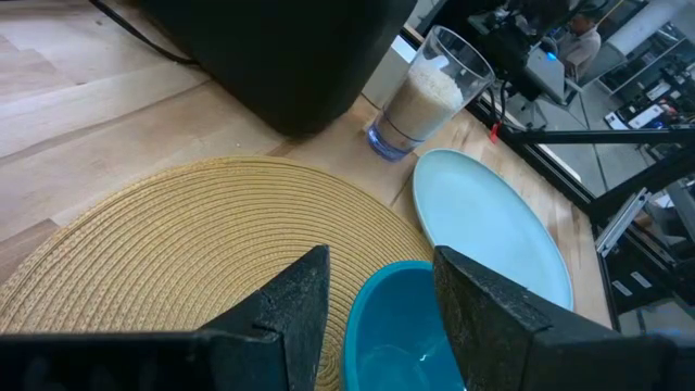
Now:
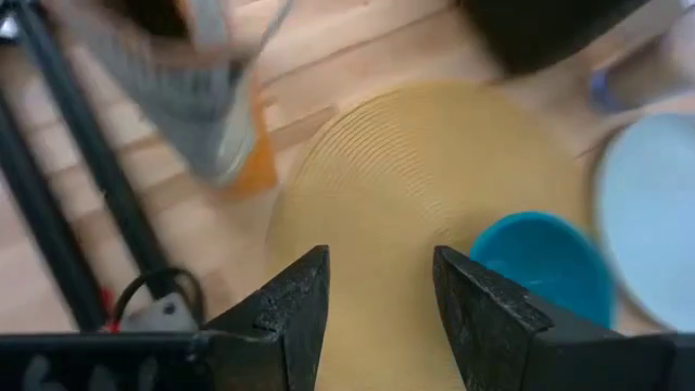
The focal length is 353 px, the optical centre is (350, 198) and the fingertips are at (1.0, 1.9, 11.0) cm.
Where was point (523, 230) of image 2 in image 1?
[390, 287]
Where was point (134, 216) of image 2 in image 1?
out of view
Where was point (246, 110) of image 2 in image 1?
out of view
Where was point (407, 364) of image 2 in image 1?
out of view
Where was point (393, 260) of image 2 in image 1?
out of view
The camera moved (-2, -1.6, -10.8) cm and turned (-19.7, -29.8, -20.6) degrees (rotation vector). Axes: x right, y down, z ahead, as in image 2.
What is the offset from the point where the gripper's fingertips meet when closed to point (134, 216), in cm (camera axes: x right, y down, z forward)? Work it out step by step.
In image 1: out of view, so can't triangulate
Estimated depth ≈ 29.4 cm
Right of the camera ≈ -18.2 cm
Down from the camera ≈ 1.5 cm
Offset = (right, down, depth) − fingertips = (-18.2, 1.5, 29.4) − (1.0, 1.9, 11.0) = (-19.2, -0.4, 18.4) cm
Between the fingers? no
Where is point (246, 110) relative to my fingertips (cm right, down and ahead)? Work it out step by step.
In image 1: out of view, so can't triangulate
Estimated depth ≈ 18.1 cm
Right of the camera = (x − centre x) × depth ÷ focal length = (246 − 350) × 18.1 ÷ 353 = -5.3 cm
Down from the camera = (y − centre y) × depth ÷ focal length = (110 − 198) × 18.1 ÷ 353 = -4.5 cm
Offset = (right, down, depth) − fingertips = (-5.3, -4.5, 18.1) − (1.0, 1.9, 11.0) = (-6.3, -6.4, 7.1) cm
Between the fingers? no
